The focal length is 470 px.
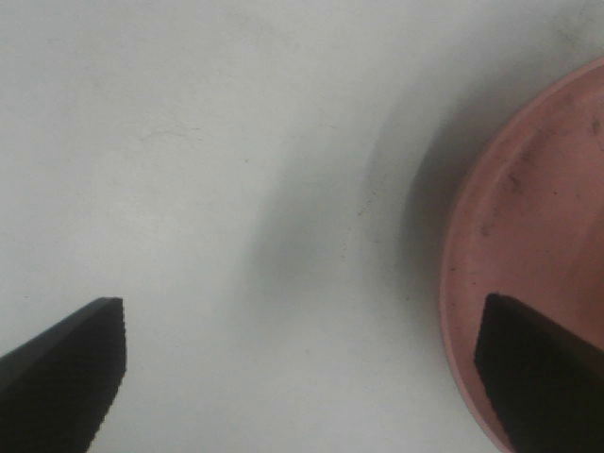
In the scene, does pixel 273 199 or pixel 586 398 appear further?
pixel 273 199

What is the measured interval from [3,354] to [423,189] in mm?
205

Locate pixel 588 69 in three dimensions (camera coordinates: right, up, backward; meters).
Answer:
(0.107, 0.052, -0.179)

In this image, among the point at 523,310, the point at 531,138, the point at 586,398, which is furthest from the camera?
the point at 531,138

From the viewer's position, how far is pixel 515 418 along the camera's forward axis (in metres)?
0.105

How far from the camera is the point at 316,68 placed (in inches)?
8.10

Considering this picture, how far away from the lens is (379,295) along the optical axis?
216 millimetres

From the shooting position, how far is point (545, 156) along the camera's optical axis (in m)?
0.206

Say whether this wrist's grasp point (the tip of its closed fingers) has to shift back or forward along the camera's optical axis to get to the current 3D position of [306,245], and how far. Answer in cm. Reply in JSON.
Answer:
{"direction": "forward", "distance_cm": 9.3}

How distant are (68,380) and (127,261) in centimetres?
12.4

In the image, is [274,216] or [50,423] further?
[274,216]

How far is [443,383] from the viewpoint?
221 mm

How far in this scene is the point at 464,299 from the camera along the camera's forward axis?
0.212 metres

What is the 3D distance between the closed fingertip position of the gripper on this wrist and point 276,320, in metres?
0.099

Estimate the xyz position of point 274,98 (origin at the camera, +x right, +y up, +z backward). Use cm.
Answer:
(-1.2, 4.8, -20.7)

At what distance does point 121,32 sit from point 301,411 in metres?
0.186

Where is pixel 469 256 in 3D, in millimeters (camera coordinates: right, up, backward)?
(74, -21, -210)

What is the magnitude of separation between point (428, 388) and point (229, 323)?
0.097 metres

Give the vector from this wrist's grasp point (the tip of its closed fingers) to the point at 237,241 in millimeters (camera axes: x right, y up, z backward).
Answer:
(-30, 17, -92)

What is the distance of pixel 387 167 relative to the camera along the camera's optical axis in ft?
0.690

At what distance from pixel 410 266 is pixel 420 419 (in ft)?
0.238

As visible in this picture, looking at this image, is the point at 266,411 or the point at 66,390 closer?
the point at 66,390

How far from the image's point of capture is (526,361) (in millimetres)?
100

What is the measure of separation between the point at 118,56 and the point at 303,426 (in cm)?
18.5

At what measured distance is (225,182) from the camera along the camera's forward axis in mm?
210

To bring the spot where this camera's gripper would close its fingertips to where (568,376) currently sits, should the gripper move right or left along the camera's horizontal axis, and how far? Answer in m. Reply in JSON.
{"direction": "right", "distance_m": 0.048}

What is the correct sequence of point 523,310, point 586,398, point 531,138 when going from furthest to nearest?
point 531,138 → point 523,310 → point 586,398
